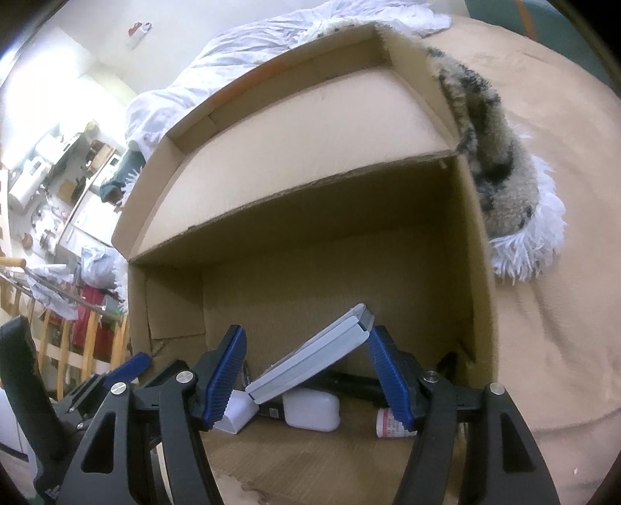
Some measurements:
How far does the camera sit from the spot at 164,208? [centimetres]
19.9 cm.
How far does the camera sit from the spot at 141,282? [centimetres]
20.6 cm.
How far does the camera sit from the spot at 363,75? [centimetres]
15.5 cm.
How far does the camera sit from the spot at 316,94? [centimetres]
16.9 cm.
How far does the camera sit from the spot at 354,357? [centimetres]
19.2 cm.
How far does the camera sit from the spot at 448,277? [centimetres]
16.1 cm.
